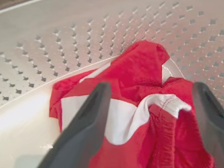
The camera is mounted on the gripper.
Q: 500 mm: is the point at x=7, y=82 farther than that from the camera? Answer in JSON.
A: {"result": false}
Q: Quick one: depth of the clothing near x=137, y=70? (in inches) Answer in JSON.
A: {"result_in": 8.8}
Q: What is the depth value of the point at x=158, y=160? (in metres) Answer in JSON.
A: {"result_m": 0.178}
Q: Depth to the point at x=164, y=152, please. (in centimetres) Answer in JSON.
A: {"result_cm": 17.4}
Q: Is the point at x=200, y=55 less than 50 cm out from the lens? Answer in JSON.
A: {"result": true}
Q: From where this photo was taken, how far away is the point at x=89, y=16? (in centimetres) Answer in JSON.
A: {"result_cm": 16.9}
